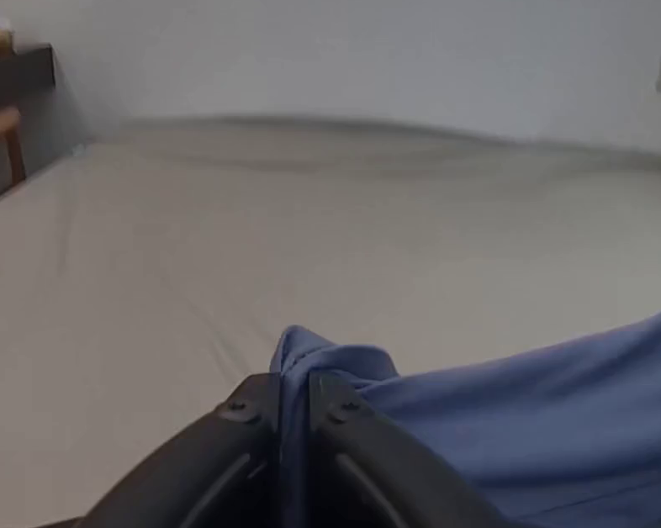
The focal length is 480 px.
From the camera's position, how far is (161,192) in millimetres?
907

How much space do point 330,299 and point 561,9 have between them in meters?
1.097

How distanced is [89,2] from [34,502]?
4.512 feet

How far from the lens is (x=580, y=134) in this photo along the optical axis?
1.303m

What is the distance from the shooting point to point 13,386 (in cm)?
45.1

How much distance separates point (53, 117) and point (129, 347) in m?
1.224

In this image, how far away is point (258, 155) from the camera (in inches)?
43.71

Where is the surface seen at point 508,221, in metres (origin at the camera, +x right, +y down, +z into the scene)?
(0.337, -0.071, 0.867)

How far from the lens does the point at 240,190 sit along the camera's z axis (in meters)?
0.932

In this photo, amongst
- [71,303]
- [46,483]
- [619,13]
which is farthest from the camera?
[619,13]

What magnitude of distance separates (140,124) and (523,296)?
1142mm

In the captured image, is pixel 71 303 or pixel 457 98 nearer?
pixel 71 303

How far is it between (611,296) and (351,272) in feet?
1.333

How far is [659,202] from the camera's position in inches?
38.20

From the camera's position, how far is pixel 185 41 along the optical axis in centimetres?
122.8

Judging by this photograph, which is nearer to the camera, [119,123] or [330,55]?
[330,55]

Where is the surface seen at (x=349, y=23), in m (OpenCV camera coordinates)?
(0.059, -0.650, 1.183)

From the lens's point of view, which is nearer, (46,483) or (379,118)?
(46,483)

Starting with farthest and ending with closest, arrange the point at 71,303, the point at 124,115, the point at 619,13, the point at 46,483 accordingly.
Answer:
the point at 124,115 > the point at 619,13 > the point at 71,303 > the point at 46,483

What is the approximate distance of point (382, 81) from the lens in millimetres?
1263

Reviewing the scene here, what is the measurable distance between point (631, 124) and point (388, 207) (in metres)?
0.964

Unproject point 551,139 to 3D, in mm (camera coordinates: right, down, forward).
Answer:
(674, -350, 1319)

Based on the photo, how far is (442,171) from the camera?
1.063 m
